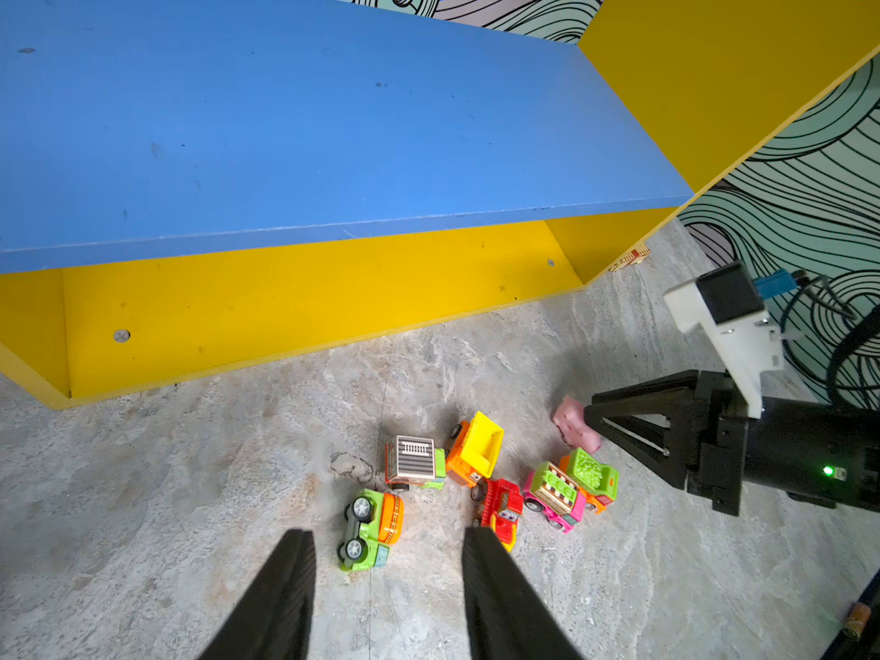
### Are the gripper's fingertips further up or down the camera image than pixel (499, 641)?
Up.

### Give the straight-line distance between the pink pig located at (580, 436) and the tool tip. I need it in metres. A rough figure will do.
About 0.30 m.

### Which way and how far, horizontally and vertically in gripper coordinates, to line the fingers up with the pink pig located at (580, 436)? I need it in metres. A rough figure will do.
0.18 m to the right; 0.14 m down.

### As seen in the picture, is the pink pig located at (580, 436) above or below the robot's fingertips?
Above.

